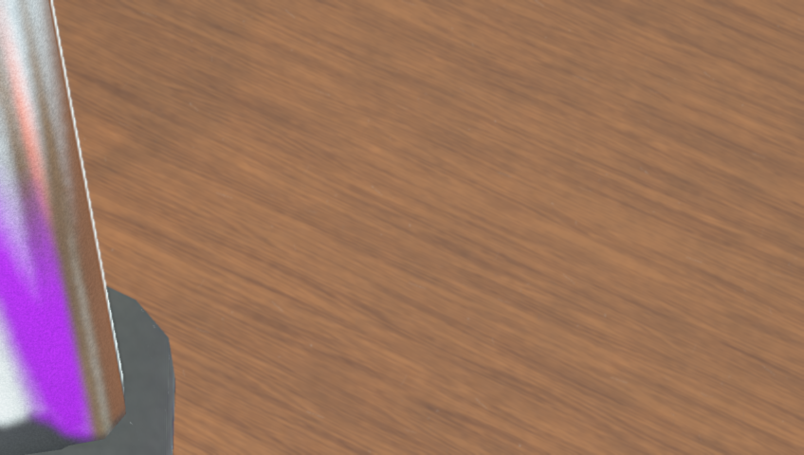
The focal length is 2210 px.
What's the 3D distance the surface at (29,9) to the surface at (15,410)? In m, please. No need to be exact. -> The surface at (29,9) and the surface at (15,410) sit about 0.13 m from each other.
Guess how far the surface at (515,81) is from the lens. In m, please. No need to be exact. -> In camera coordinates, the surface at (515,81) has a depth of 2.73 m.
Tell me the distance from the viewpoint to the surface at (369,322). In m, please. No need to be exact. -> The surface at (369,322) has a depth from the camera of 2.34 m.
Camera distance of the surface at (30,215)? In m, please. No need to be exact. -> The surface at (30,215) lies at roughly 0.60 m from the camera.
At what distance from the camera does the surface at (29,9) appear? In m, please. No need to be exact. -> From where the picture was taken, the surface at (29,9) is about 0.57 m away.
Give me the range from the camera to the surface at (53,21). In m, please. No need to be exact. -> The surface at (53,21) appears at a camera distance of 0.59 m.
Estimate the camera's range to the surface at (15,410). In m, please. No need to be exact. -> The surface at (15,410) has a depth from the camera of 0.63 m.
